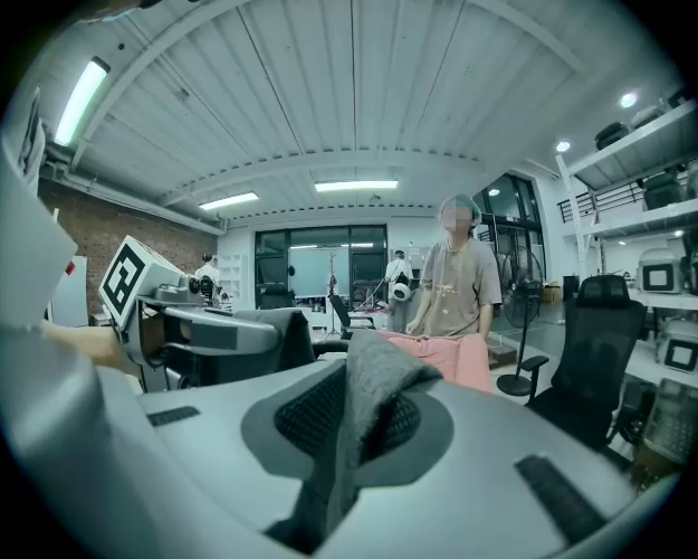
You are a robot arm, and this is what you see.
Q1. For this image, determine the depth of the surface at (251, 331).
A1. 0.14 metres.

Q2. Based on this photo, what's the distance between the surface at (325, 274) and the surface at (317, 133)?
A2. 3.20 metres.

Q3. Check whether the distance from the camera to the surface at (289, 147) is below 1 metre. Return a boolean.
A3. False

